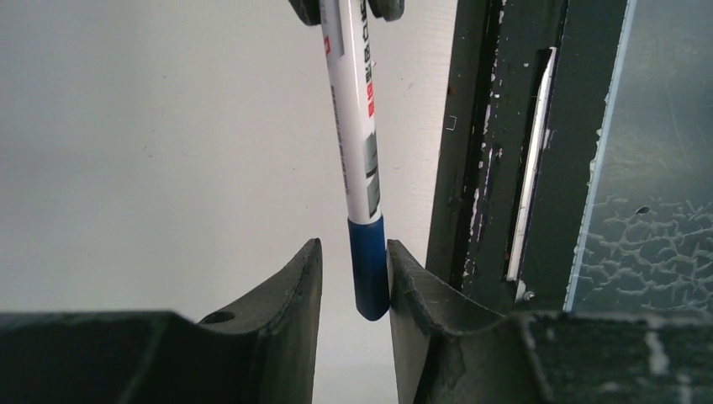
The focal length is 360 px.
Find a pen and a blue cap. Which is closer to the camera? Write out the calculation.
Pen: at (347, 27), depth ≈ 7.7 cm
Blue cap: at (367, 240), depth ≈ 10.7 cm
Comparison: 7.7 < 10.7
Closer to the camera: pen
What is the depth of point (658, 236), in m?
0.384
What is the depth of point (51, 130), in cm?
30.3
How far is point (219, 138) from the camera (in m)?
0.320
